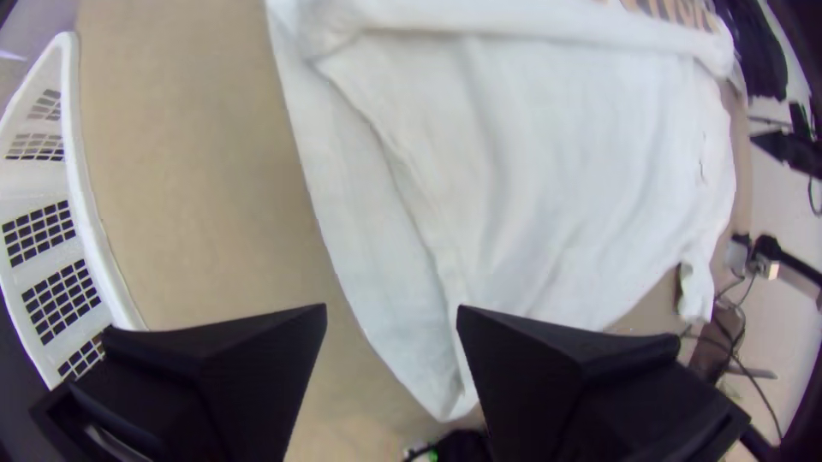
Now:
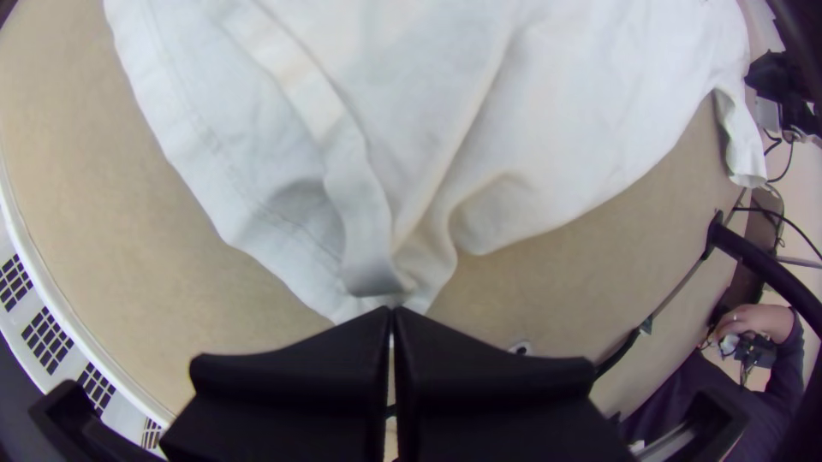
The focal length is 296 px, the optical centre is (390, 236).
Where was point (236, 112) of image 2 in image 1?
[400, 266]
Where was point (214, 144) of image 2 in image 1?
[378, 278]
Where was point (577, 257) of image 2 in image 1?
hidden
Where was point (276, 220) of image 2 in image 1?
[400, 330]
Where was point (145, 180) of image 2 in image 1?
[305, 278]
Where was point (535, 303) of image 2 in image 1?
hidden
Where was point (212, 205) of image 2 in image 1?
[362, 314]
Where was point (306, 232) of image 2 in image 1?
[414, 339]
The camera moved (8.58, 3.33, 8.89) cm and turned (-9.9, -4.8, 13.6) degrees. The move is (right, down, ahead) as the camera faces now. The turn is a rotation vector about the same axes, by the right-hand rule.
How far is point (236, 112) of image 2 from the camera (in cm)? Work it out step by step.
Match in image 1: (400, 266)
Lens distortion: too large to triangulate
Depth by eye: about 10.1 cm
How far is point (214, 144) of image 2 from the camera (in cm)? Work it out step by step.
Match in image 1: (378, 278)
Lens distortion: too large to triangulate
Depth by eye: about 10.6 cm
